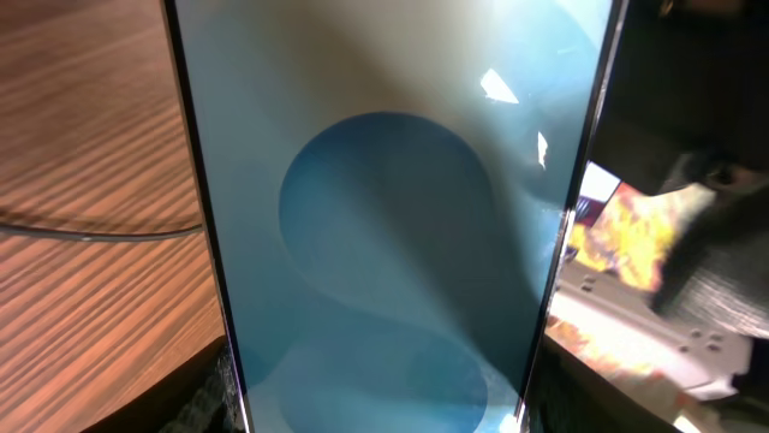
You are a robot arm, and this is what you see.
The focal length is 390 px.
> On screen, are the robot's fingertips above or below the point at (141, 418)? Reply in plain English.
The robot's fingertips appear above the point at (141, 418) in the camera image.
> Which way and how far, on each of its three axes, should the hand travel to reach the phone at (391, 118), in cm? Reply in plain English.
Approximately 0.2 centimetres to the right, 5.9 centimetres up and 0.8 centimetres back.
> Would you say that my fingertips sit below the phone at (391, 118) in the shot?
Yes.
